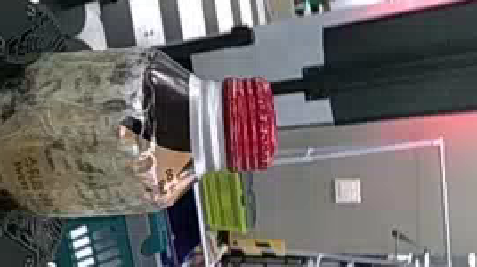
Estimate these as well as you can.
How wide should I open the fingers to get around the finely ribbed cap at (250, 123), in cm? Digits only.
2
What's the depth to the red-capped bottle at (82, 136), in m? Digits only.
0.13
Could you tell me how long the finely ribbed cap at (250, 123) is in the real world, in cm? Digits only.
4
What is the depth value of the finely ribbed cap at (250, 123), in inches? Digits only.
6
